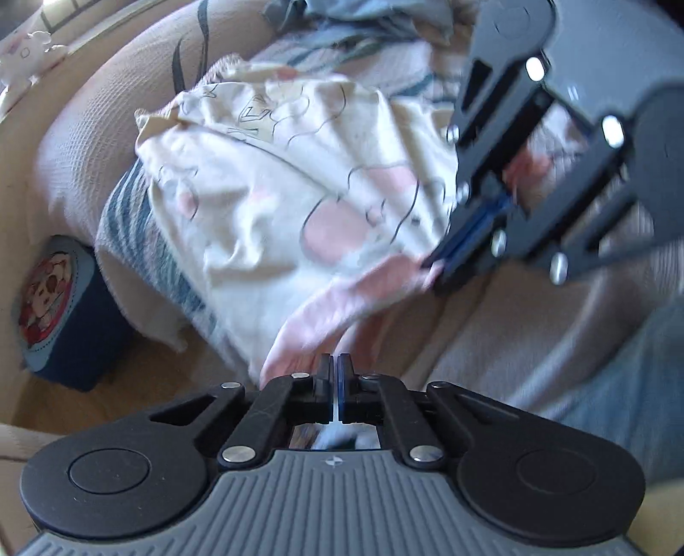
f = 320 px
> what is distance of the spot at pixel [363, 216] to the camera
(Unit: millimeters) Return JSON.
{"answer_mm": 193}
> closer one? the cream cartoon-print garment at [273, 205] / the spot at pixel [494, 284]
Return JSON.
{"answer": "spot at pixel [494, 284]"}
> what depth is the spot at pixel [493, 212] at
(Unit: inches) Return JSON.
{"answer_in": 4.3}
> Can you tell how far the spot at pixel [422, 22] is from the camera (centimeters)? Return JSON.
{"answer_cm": 32.4}
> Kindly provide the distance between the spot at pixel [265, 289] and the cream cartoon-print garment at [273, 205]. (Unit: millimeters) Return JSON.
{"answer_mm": 56}
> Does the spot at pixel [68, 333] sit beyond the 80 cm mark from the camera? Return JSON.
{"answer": false}
